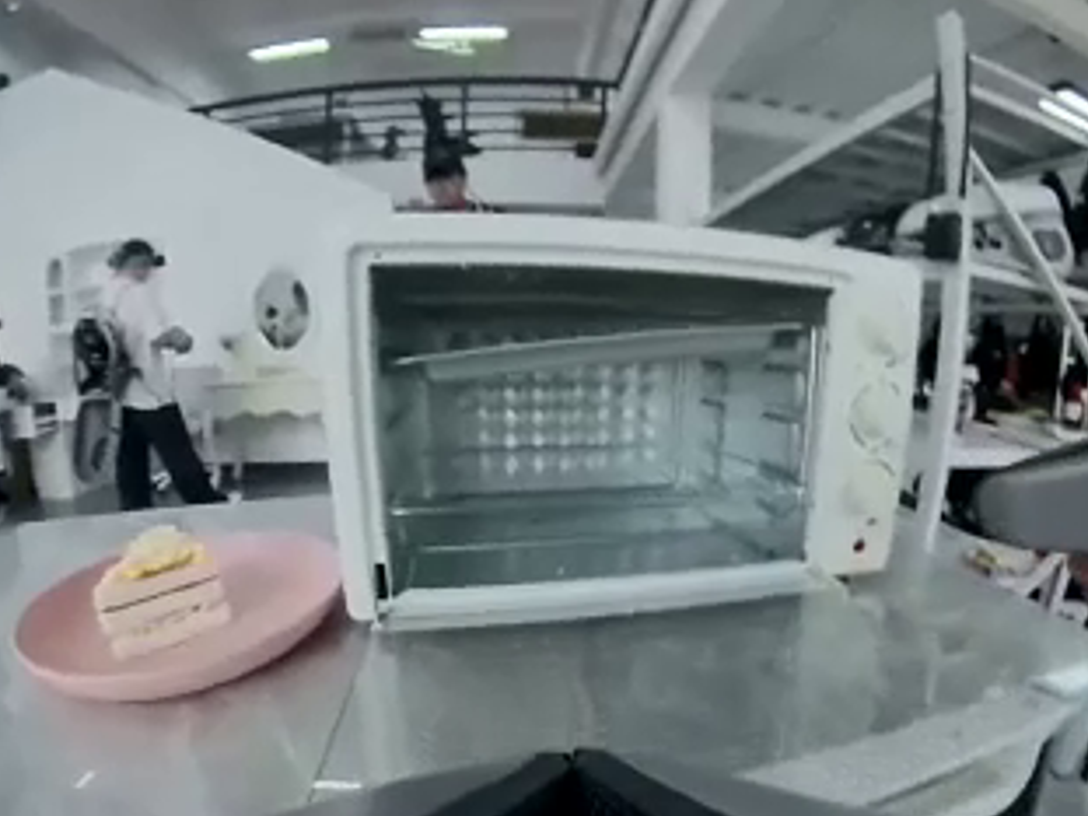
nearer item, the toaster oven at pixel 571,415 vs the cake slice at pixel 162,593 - The cake slice
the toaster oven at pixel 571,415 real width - 25.9 cm
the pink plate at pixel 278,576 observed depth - 38.4 cm
